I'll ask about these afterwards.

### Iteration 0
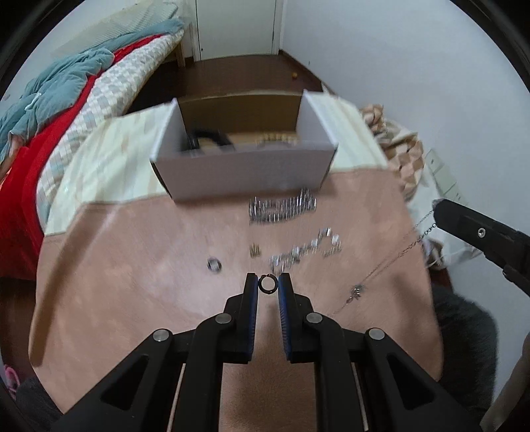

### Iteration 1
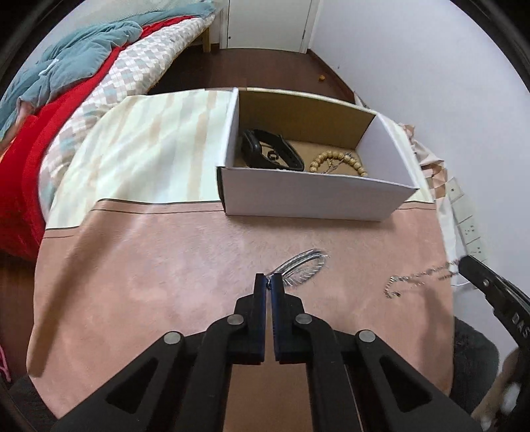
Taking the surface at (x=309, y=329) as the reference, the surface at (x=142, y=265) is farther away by 4 inches.
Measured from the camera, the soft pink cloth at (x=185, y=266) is 7 inches away.
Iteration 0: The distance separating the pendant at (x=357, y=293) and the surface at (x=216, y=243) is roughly 6 inches.
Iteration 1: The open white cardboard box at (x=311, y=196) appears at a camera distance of 6 inches.
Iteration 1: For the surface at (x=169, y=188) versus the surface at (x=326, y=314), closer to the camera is the surface at (x=326, y=314).
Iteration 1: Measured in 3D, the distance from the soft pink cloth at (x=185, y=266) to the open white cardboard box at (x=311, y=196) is 5 inches.
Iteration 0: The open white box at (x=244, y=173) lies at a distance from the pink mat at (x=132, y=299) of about 7 inches.
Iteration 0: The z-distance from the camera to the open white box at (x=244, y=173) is 8 inches.
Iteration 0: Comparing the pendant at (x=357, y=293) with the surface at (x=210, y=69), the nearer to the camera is the pendant at (x=357, y=293).
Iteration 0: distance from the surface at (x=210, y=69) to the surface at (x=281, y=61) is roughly 28 inches
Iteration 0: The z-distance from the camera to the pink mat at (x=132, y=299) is 7 inches.
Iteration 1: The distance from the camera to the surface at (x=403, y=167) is 7 inches.
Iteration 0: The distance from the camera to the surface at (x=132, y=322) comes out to 6 inches.
